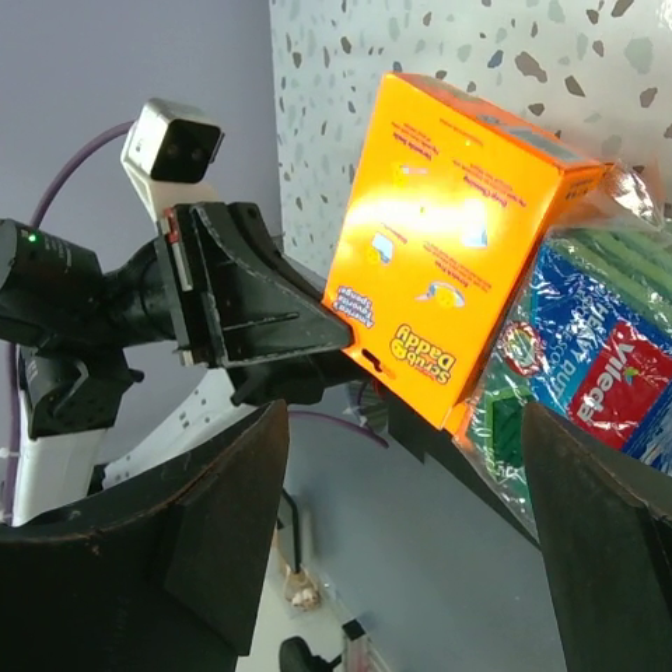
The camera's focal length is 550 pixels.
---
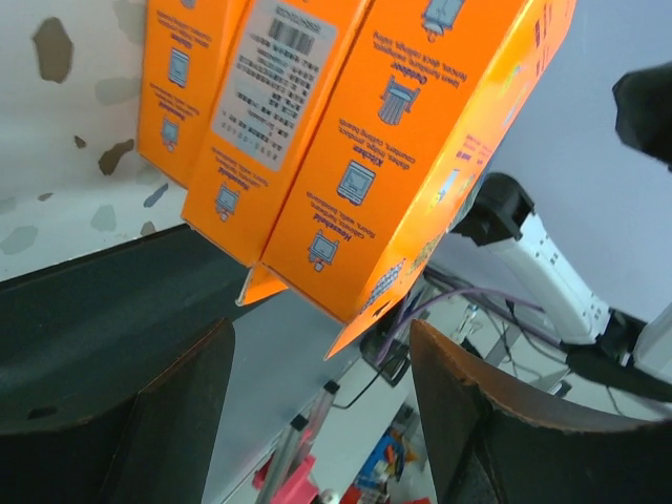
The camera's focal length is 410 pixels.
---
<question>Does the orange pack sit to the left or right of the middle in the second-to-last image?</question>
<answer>Right</answer>
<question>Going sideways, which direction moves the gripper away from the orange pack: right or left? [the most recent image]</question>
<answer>Right</answer>
